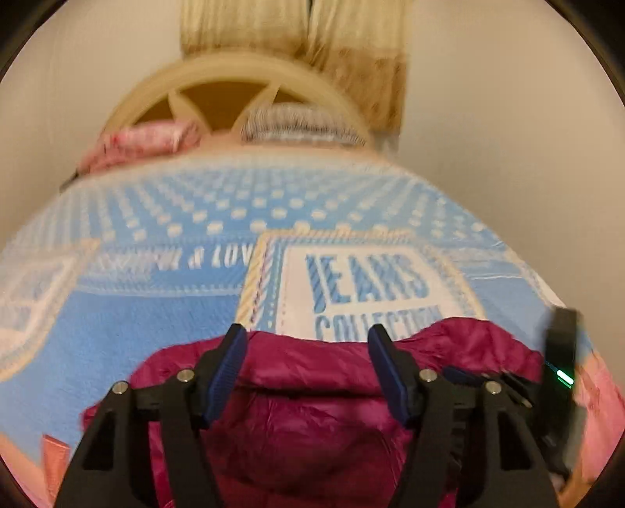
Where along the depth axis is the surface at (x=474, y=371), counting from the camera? Somewhere near 18.5 centimetres.
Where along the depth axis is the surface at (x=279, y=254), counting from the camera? Somewhere near 34.4 centimetres.
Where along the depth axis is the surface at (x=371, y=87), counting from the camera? Somewhere near 116.9 centimetres.
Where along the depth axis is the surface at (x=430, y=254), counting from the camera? Somewhere near 38.3 centimetres.
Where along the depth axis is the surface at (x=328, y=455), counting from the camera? Somewhere near 13.1 centimetres.
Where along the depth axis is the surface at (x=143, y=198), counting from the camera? Somewhere near 46.5 centimetres.
